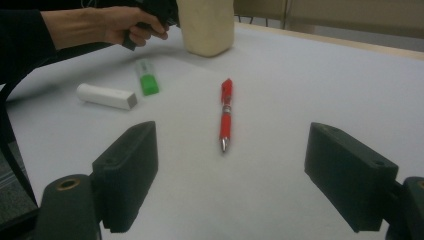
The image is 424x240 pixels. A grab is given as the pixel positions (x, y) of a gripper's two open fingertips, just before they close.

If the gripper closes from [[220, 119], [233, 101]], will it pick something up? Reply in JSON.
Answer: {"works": false, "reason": "too_narrow"}

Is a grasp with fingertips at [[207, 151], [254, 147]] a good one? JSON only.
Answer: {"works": false, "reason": "off_balance"}

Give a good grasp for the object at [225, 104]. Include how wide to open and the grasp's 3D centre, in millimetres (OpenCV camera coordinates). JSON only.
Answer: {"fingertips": [[214, 112], [240, 111]], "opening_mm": 33, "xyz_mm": [19, -10, 271]}

